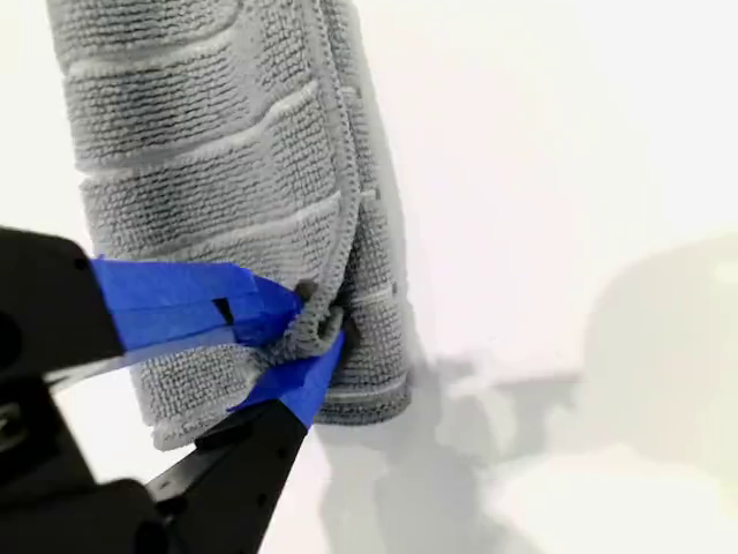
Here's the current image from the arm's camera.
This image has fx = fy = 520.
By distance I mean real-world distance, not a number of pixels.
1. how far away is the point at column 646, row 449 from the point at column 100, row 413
~15.5 cm
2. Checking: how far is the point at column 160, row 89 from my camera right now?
Looks like 12.9 cm.
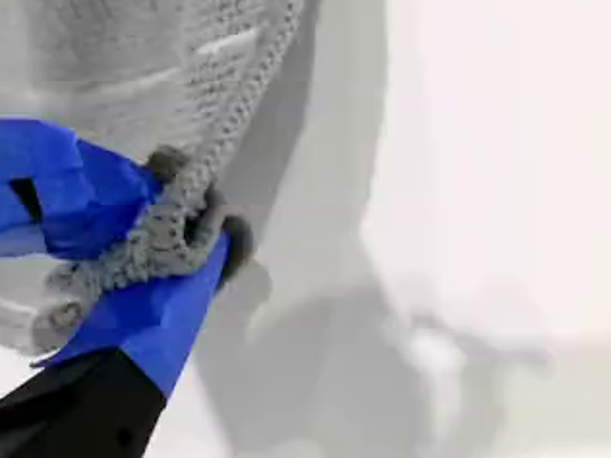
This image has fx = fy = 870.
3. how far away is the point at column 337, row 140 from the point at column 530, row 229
~3.7 cm
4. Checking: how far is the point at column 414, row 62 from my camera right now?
Looks like 15.0 cm.
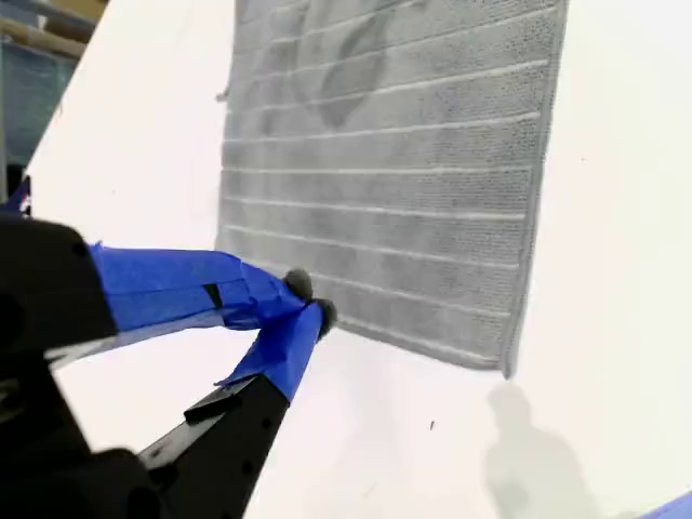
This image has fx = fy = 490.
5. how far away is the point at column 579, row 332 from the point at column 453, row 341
~5.7 cm
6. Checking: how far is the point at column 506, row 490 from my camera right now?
Looks like 23.5 cm.
